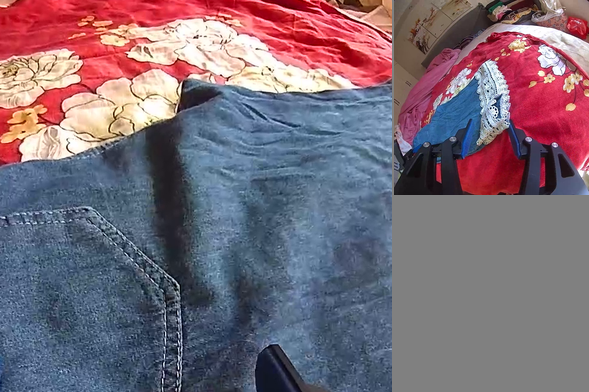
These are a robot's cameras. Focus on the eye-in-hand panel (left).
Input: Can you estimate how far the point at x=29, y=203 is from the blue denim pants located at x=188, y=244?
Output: about 2.8 inches
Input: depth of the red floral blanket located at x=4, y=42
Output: about 15.4 inches
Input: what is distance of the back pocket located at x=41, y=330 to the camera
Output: about 4.8 inches
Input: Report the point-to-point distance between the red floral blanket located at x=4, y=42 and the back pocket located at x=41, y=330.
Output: about 15.7 inches
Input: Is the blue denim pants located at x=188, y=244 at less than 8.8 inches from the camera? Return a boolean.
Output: true
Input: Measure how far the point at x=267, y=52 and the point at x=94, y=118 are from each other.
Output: about 8.8 inches
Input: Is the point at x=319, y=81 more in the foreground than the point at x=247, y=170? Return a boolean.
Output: false
